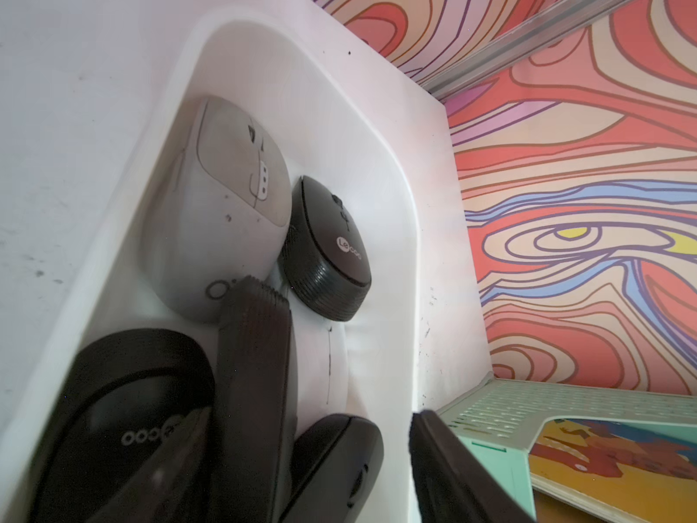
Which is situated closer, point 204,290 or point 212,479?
point 212,479

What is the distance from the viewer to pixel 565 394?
388mm

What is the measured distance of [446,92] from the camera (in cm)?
52.8

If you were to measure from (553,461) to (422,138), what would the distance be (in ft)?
1.201

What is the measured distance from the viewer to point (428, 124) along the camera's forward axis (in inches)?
17.55

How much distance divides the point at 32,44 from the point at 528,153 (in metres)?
0.569

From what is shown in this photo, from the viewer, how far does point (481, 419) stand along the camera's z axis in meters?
0.297

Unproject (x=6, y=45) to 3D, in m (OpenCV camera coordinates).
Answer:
(-0.132, -0.078, 0.099)

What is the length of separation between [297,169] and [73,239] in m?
0.128

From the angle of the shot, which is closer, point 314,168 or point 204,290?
point 204,290

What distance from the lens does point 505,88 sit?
1.645ft

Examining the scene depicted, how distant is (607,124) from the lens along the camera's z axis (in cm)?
44.3

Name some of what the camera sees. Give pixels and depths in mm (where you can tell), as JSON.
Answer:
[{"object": "storage box", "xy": [312, 77]}, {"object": "grey mouse", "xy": [222, 203], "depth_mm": 117}]

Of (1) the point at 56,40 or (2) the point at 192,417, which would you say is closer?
(2) the point at 192,417

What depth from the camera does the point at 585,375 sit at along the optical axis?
0.477 metres

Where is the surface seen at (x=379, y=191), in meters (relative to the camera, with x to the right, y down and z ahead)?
(0.021, -0.049, 0.223)

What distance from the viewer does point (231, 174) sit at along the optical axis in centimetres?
12.0

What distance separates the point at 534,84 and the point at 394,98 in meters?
0.261
